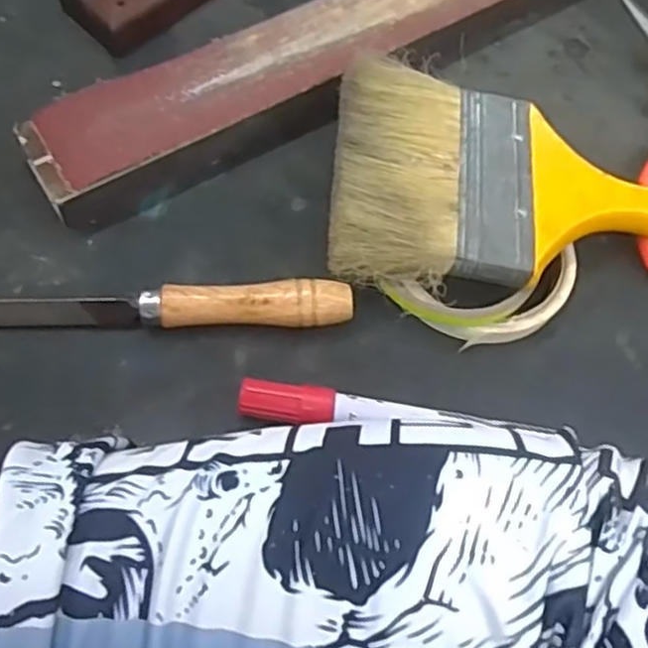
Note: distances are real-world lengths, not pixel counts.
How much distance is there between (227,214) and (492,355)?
0.140m

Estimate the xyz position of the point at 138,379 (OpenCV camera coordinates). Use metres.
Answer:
(-0.080, 0.023, 0.287)

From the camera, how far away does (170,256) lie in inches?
12.38

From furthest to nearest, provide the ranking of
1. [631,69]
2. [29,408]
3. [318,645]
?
[631,69]
[29,408]
[318,645]

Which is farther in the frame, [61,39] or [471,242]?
[61,39]

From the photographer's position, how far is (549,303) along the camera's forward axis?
0.315 meters

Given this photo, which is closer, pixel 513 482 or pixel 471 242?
pixel 513 482

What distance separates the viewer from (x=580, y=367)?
12.46 inches

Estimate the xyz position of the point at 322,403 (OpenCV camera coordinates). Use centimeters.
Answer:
(-0.2, 3.0, 27.8)

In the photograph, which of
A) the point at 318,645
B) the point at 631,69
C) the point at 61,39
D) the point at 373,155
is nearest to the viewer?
the point at 318,645

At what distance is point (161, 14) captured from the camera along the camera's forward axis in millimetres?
361

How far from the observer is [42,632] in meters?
0.192

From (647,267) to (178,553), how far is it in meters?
0.256

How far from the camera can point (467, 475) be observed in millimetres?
207

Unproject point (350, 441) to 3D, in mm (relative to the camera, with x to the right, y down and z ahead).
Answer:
(8, 36, 223)

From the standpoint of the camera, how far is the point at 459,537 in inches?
7.73

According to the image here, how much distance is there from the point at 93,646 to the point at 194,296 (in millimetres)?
137

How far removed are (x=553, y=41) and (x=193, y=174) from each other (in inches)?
9.33

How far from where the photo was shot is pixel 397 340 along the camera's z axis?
0.307 m

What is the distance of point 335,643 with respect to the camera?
19.2 centimetres

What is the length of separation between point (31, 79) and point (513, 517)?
313mm

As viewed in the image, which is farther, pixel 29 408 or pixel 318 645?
pixel 29 408

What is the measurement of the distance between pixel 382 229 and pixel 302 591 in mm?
150
